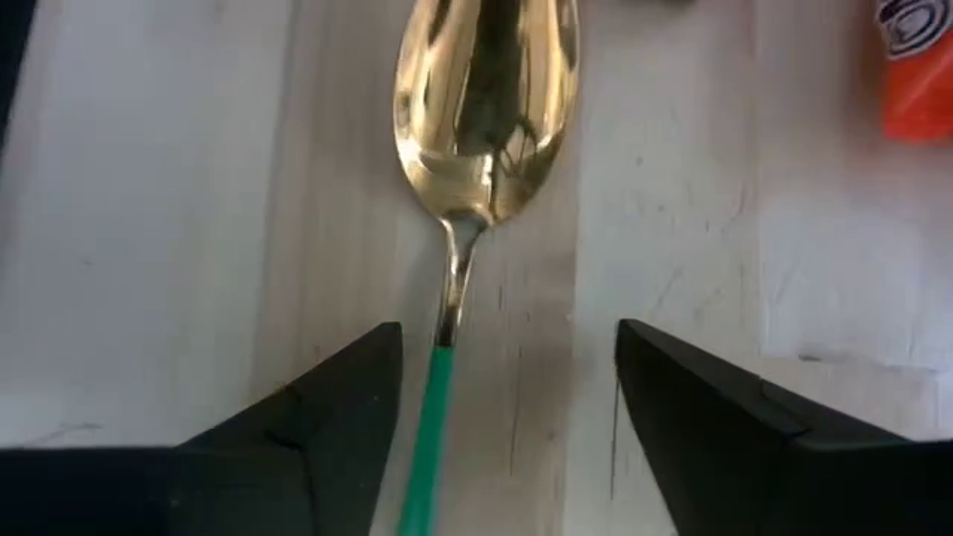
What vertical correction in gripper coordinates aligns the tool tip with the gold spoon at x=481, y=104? The gripper should go 5.1 centimeters up.
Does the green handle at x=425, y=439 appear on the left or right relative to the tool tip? Left!
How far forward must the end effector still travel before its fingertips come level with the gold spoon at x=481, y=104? Around 1.9 centimeters to go.
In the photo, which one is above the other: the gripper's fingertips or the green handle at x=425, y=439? The gripper's fingertips appear above the green handle at x=425, y=439 in the photo.
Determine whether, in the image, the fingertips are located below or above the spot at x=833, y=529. The fingertips appear above the spot at x=833, y=529 in the image.
